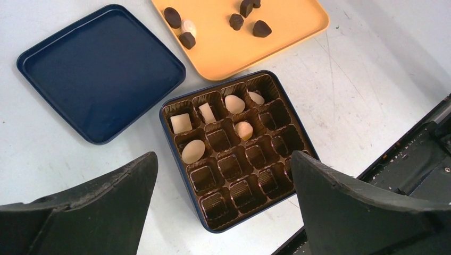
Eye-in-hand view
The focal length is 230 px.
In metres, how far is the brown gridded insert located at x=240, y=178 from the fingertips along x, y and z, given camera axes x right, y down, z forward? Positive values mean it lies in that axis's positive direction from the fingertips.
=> 0.020, 0.052, 0.167
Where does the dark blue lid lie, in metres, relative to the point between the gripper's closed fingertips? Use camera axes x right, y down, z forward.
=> -0.194, -0.109, 0.209
